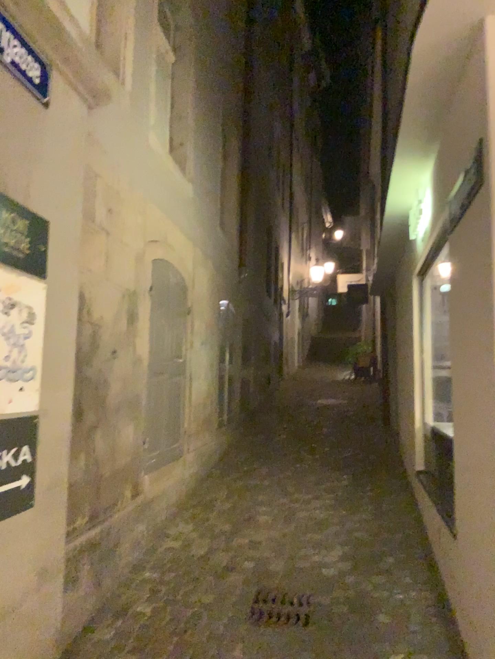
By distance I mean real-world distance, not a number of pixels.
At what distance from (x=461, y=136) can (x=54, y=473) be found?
251 cm

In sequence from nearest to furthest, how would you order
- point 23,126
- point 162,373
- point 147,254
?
point 23,126, point 147,254, point 162,373

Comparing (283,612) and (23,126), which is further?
(283,612)

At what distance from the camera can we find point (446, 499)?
3633 millimetres

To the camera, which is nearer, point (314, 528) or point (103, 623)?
point (103, 623)

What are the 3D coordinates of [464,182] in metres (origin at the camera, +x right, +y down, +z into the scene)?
(1.02, -0.65, 2.59)

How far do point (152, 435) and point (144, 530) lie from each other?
75 cm

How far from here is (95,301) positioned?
10.9 feet

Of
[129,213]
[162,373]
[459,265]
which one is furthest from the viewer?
[162,373]

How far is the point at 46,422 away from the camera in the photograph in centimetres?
257

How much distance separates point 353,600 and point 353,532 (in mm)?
1060

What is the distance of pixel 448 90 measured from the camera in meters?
2.77

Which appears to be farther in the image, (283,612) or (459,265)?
(283,612)

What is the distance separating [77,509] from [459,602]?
2.06 metres

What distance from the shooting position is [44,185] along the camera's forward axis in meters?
2.54

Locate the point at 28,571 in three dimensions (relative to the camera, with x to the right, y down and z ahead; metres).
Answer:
(-0.97, 1.11, 2.45)

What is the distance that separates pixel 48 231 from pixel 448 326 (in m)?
2.07

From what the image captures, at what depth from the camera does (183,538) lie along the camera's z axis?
432cm

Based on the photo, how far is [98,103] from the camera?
3.08m

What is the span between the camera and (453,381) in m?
2.82

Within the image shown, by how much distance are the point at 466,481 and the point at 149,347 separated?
2.62 metres

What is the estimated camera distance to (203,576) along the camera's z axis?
372cm

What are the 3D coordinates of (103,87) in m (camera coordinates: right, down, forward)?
(-0.80, -1.31, 3.08)
